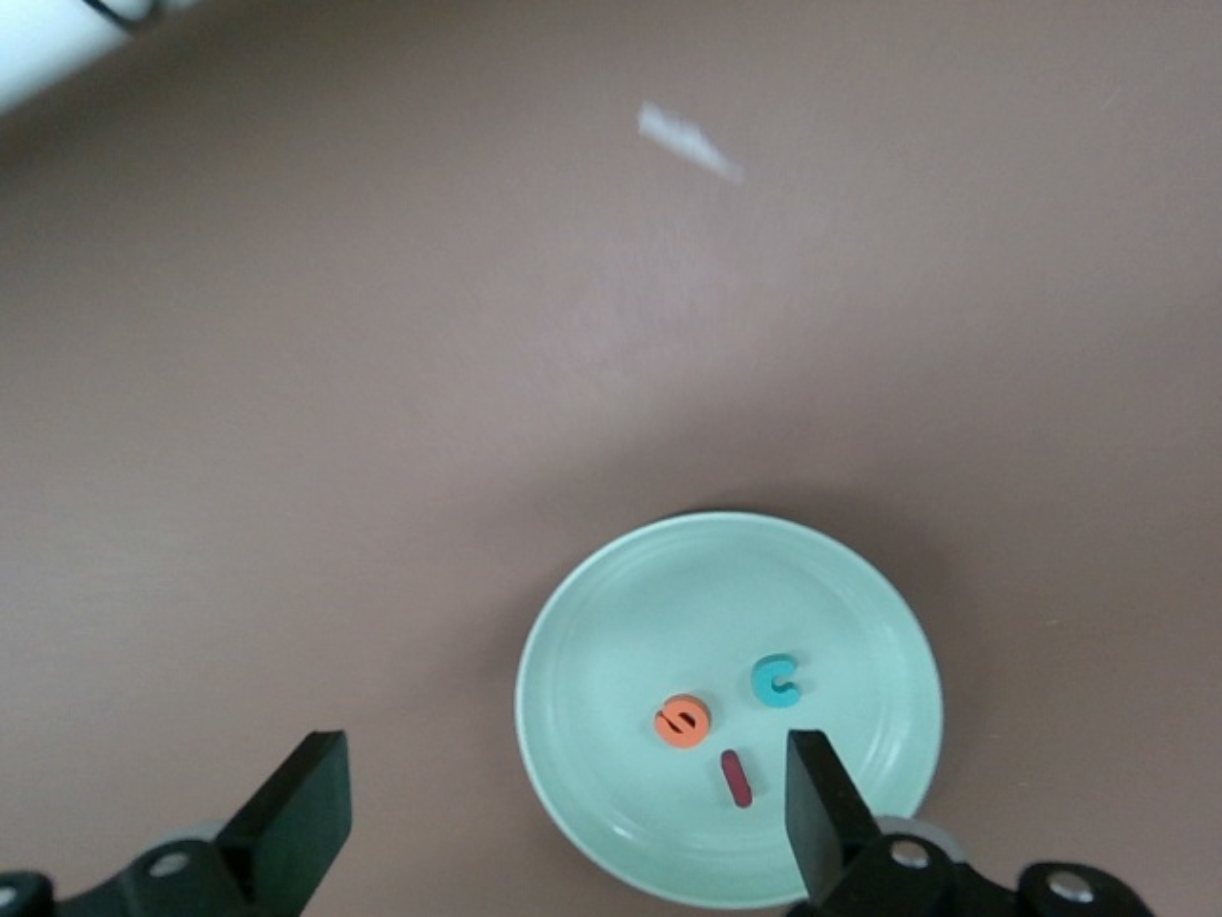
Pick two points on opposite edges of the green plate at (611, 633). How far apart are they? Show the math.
Actual size ≈ 19.7 cm
Edge pixels: (560, 830), (889, 581)
Apparent size = √((889 − 560)² + (830 − 581)²) = 413 px
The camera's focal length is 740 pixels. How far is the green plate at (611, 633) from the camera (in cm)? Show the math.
Distance from the camera = focal length × actual size ÷ apparent size = 740 × 19.7 ÷ 413 = 35.3 cm
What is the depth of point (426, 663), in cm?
38.3
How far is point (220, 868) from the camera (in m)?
0.102
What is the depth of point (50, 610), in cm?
40.0
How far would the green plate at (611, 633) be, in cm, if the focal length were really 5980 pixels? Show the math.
Distance from the camera = focal length × actual size ÷ apparent size = 5980 × 19.7 ÷ 413 = 285.2 cm
